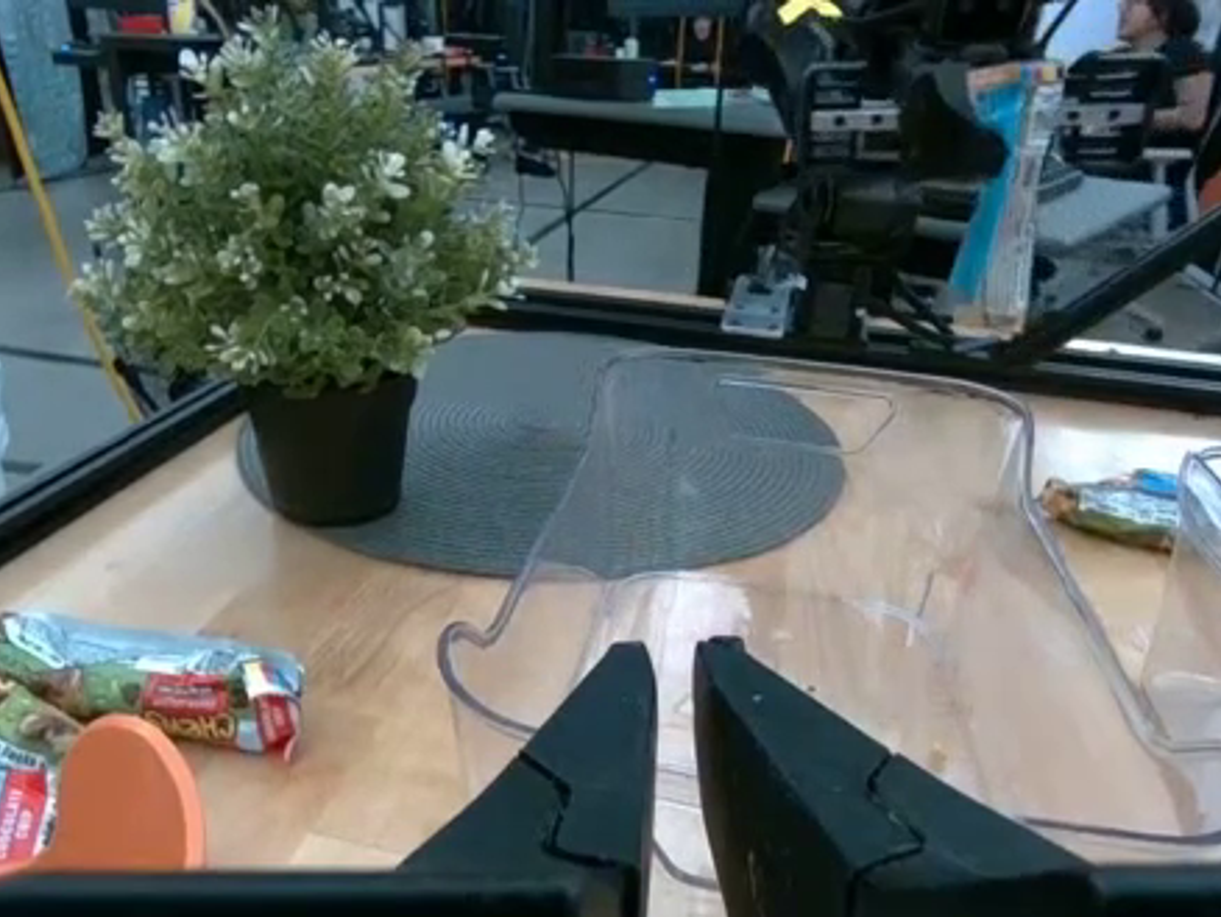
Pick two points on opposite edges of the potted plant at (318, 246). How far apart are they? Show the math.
Real size: about 14.7 cm
Opposite edges: (188, 371), (442, 129)
Apparent size = sqrt((442 - 188)^2 + (371 - 129)^2) = 351 px
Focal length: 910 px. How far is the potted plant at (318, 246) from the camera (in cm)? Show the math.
Depth = focal length * real size / apparent size = 910 * 14.7 / 351 = 38.1 cm
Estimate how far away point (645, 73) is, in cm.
131.4
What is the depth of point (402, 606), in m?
0.410
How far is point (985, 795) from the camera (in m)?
0.320
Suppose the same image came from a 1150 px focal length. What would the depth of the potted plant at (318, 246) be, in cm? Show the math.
Depth = focal length * real size / apparent size = 1150 * 14.7 / 351 = 48.2 cm
